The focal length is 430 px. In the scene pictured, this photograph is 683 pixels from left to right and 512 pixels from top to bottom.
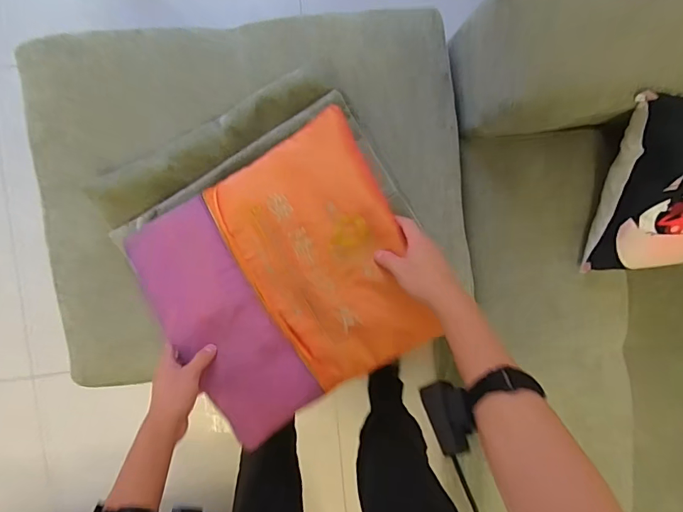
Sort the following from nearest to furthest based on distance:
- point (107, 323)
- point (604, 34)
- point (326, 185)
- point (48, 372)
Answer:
point (326, 185), point (604, 34), point (107, 323), point (48, 372)

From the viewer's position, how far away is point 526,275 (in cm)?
91.5

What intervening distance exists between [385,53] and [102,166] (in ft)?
1.75

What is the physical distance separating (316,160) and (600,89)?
0.47 metres

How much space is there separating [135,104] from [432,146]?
0.54 meters

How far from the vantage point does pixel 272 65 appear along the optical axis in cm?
77.9

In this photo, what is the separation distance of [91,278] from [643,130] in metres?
0.96

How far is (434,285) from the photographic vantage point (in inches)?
18.92

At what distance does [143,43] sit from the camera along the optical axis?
29.01 inches

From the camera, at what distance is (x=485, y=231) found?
904 millimetres

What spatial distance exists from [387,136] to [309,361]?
44.3 centimetres

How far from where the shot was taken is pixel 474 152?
0.85m

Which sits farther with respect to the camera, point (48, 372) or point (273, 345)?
point (48, 372)

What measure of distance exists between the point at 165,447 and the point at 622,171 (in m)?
0.83

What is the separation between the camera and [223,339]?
588 millimetres

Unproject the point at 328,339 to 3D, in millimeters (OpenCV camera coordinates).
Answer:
(-18, 116, 600)

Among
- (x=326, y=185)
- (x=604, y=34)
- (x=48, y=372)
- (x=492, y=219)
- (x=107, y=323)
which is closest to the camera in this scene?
(x=326, y=185)

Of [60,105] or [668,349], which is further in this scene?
[668,349]

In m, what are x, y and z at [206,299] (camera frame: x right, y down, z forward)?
(-0.181, 0.059, 0.580)

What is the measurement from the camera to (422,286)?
49.1 centimetres

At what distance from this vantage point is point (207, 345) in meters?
0.58

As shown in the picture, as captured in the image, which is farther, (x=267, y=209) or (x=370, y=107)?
(x=370, y=107)

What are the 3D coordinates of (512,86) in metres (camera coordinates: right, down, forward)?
(0.274, -0.272, 0.694)
